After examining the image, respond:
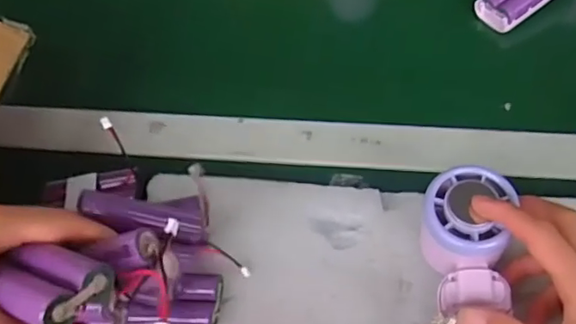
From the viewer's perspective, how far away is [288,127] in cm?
44.8

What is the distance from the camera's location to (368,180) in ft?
1.33

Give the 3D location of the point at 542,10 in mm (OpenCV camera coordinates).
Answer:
(231, -138, 479)

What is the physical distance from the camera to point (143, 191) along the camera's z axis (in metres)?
0.42

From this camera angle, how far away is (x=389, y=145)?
420 mm

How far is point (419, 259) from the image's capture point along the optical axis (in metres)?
0.35

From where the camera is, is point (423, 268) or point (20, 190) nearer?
point (423, 268)

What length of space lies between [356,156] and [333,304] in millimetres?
120

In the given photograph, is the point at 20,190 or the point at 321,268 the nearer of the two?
the point at 321,268

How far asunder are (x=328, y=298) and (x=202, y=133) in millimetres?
176

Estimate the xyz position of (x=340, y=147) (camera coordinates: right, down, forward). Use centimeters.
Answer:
(4.2, -1.1, 42.9)

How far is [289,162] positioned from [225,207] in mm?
63

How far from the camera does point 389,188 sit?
393 millimetres

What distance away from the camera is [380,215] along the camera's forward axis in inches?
14.90

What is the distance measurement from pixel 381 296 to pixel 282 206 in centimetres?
9.5

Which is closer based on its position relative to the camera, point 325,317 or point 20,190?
point 325,317

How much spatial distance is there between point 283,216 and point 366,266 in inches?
2.75

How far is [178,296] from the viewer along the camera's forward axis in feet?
1.16

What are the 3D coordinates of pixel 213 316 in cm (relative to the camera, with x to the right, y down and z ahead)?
(-4.4, 9.6, 35.7)

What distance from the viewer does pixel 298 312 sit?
0.35 metres

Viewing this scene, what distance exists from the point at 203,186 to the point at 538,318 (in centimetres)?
24.2
